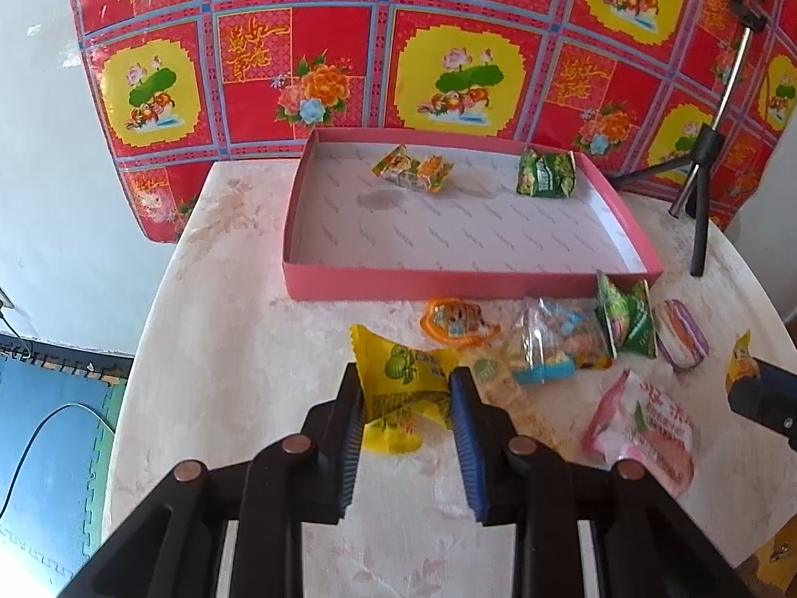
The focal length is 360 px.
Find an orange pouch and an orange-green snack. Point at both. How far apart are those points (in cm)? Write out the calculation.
Orange pouch: at (454, 319), depth ≈ 20.3 cm
Orange-green snack: at (414, 168), depth ≈ 28.8 cm
Difference across the image ≈ 11.5 cm
Depth difference = 28.8 - 20.3 = 8.5 cm
Straight-line distance = √(difference across the image² + depth difference²) = √(11.5² + 8.5²) = 14.3 cm
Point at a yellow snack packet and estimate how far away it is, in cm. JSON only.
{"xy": [402, 380], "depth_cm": 10.9}
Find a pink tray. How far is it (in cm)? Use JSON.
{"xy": [467, 287], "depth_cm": 21.9}
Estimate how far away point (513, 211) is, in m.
0.301
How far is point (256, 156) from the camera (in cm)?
32.1
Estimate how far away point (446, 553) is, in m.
0.133
